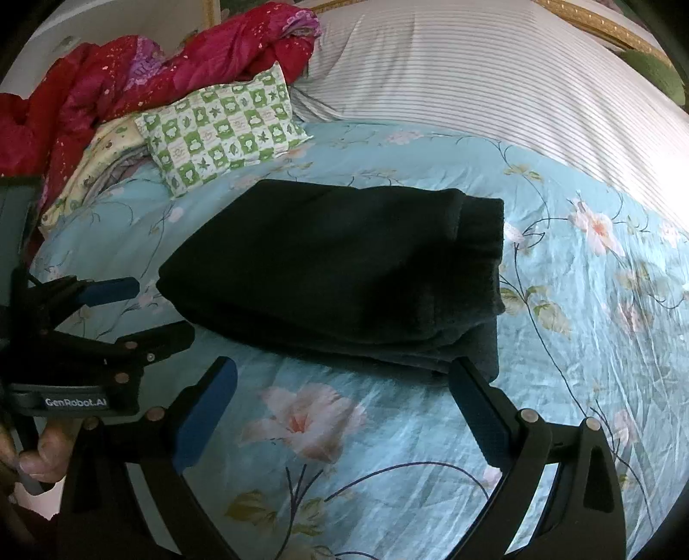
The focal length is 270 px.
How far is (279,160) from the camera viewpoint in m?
0.467

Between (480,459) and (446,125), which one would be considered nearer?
(480,459)

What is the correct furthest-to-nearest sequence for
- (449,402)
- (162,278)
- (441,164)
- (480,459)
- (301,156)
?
(301,156), (441,164), (162,278), (449,402), (480,459)

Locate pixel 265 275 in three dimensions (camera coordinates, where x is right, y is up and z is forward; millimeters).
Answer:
(-47, 6, 157)

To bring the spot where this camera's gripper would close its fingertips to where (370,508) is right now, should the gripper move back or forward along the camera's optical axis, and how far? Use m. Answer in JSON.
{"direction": "back", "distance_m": 0.030}

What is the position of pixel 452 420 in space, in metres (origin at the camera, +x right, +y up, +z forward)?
(0.064, -0.079, 0.131)

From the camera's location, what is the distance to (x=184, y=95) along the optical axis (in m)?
0.369

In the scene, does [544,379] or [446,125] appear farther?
[446,125]

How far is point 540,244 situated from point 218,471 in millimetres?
353

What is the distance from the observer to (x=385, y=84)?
43.3cm

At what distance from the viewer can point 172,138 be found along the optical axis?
367 mm

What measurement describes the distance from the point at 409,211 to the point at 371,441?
140 millimetres

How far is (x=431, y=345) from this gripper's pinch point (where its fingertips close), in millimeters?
45

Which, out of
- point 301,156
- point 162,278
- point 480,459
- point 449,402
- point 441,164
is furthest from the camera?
point 301,156

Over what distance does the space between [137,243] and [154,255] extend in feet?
0.211

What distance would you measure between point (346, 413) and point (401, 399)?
1.30 inches

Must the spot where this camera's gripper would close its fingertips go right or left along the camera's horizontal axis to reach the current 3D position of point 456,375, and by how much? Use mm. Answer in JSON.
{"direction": "right", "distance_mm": 47}

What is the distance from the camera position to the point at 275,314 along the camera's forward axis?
148 millimetres

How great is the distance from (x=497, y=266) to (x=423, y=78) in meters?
0.475

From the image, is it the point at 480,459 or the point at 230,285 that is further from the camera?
the point at 230,285

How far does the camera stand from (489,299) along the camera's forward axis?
0.111m

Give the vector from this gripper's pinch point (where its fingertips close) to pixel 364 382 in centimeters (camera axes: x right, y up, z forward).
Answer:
(1.2, -2.3, 2.5)

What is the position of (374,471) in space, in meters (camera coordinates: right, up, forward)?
(0.017, -0.099, 0.115)

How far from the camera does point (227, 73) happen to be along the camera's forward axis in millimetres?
397

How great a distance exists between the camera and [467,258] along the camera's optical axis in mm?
128

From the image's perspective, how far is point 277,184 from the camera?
0.748 ft

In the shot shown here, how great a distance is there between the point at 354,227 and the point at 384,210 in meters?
0.025
